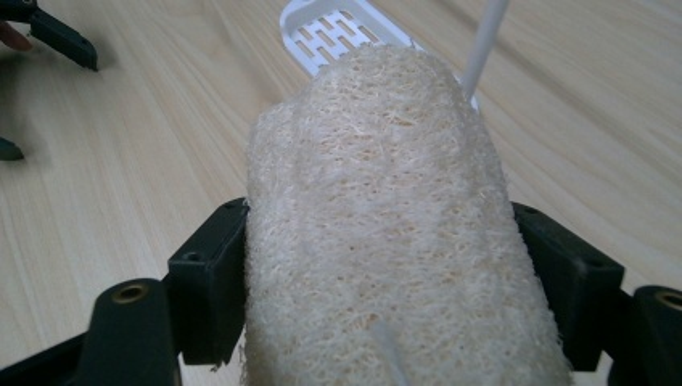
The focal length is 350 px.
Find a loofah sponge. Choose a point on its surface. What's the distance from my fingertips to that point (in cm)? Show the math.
Where the fingertips would meet: pixel (368, 213), depth ≈ 11.2 cm
Loofah sponge: pixel (386, 242), depth ≈ 6.4 cm
Forward = object depth − fingertip depth = 6.4 − 11.2 = -4.8 cm
Right of the fingertips ≈ 0.0 cm
Down from the fingertips ≈ 0.2 cm
Distance = √(forward² + right² + down²) = √((-4.8)² + 0.0² + 0.2²) = 4.8 cm
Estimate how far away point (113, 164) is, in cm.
22.2
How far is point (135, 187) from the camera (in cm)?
21.3
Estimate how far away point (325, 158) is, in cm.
7.3
